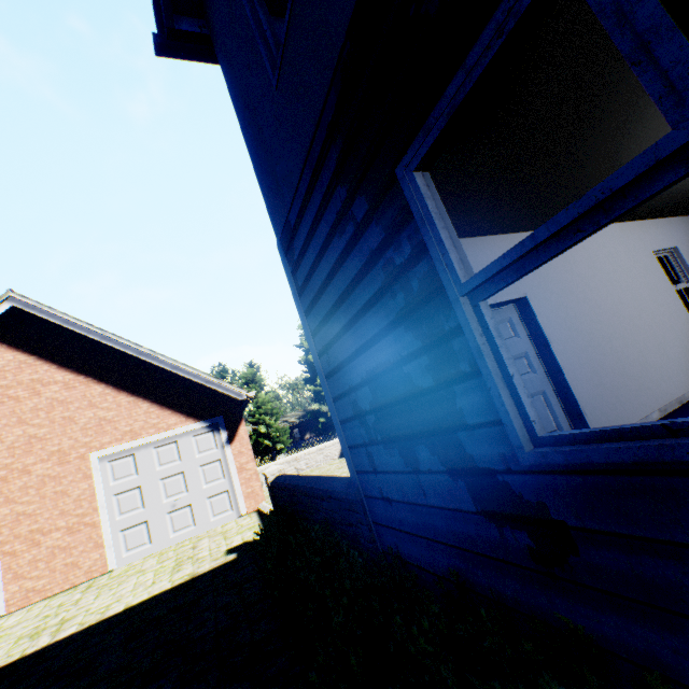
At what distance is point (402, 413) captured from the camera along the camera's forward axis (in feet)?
7.64

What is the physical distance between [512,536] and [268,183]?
3.76m

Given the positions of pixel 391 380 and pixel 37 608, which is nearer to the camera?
pixel 391 380

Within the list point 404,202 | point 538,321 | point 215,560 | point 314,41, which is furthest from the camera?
point 215,560

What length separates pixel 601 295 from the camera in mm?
5492

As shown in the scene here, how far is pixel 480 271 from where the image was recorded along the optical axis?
151 centimetres

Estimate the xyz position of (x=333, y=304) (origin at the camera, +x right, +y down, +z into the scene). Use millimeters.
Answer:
(-96, -343, 2930)

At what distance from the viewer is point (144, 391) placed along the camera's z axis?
1031 centimetres

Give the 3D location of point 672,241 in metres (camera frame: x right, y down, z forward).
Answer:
(6.68, -2.09, 7.02)

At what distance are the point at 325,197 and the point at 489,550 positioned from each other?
100 inches

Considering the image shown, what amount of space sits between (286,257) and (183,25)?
3604 millimetres

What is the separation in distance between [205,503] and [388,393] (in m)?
9.69

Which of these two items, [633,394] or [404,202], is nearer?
[404,202]

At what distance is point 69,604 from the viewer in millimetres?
7383

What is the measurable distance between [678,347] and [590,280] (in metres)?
2.03

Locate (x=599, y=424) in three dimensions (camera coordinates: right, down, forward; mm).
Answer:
(3334, 1050, 4512)

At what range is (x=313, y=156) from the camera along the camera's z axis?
269 centimetres

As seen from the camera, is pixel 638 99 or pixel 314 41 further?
pixel 638 99

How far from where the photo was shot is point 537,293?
4.94m

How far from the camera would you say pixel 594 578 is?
1347 millimetres

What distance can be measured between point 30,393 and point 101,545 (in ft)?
14.7

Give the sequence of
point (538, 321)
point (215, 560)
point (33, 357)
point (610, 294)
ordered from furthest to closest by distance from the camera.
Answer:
point (33, 357) > point (215, 560) > point (610, 294) > point (538, 321)

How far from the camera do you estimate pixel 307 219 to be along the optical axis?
304 centimetres
